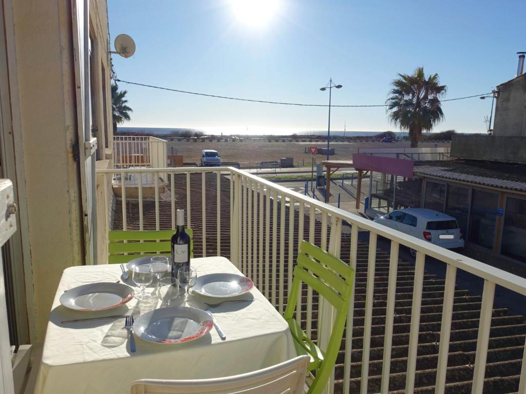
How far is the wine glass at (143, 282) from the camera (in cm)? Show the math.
Edge pixels: (140, 264), (147, 296)
Physical size ≈ 12.8 cm
Size in the image = √((147 − 140)² + (296 − 264)²) = 33 px
Focal length ≈ 390 px
Depth = focal length × physical size ÷ size in the image = 390 × 12.8 ÷ 33 = 151.3 cm
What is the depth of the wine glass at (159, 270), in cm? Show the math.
Edge pixels: (154, 256), (157, 285)
Physical size ≈ 12.7 cm
Size in the image = √((157 − 154)² + (285 − 256)²) = 29 px
Depth = focal length × physical size ÷ size in the image = 390 × 12.7 ÷ 29 = 170.8 cm
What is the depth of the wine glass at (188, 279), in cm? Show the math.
Edge pixels: (185, 266), (185, 296)
Physical size ≈ 12.4 cm
Size in the image = 296 − 266 = 30 px
Depth = focal length × physical size ÷ size in the image = 390 × 12.4 ÷ 30 = 161.2 cm
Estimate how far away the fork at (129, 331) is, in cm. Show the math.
Edge pixels: (128, 315), (131, 352)
Physical size ≈ 12.3 cm
Size in the image = √((131 − 128)² + (352 − 315)²) = 37 px
Depth = focal length × physical size ÷ size in the image = 390 × 12.3 ÷ 37 = 129.6 cm
